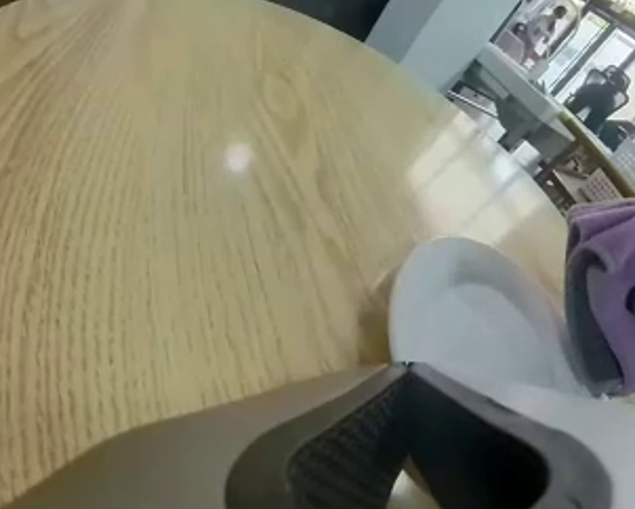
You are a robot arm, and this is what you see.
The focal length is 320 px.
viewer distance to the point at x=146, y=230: 0.120 m
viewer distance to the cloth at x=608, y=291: 0.134 m
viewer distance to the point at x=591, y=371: 0.168 m
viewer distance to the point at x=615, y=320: 0.141 m
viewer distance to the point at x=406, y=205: 0.197 m
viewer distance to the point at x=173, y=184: 0.136 m
